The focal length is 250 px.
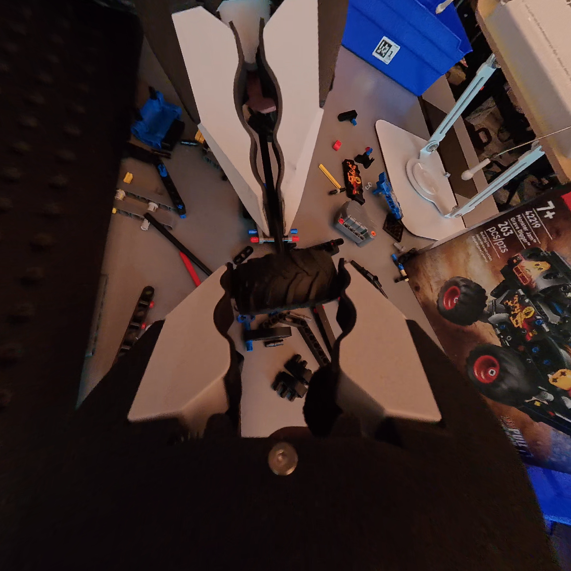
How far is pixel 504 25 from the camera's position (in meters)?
0.28

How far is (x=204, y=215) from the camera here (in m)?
0.23

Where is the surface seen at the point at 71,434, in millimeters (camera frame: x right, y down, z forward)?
(-49, 34, 56)

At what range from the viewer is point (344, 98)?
1.328 feet

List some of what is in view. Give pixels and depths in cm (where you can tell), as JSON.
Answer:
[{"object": "printed set box", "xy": [507, 311], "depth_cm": 24.5}, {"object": "axle", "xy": [268, 184]}]

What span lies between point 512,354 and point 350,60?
0.54 metres

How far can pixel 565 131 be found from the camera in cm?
23.4

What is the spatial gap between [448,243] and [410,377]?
0.847 feet

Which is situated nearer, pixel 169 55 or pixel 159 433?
pixel 159 433

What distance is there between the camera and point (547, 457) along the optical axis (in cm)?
25.4

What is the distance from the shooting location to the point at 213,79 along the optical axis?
0.11m

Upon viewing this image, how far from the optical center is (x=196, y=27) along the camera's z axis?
4.26 inches

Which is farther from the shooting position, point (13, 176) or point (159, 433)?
point (13, 176)

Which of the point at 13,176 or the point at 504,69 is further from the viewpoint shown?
the point at 504,69

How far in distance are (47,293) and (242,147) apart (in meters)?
0.14

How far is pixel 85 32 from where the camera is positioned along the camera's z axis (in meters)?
0.21

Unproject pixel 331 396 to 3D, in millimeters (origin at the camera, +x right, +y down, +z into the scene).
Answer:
(39, 92, 204)

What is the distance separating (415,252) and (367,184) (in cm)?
11.6
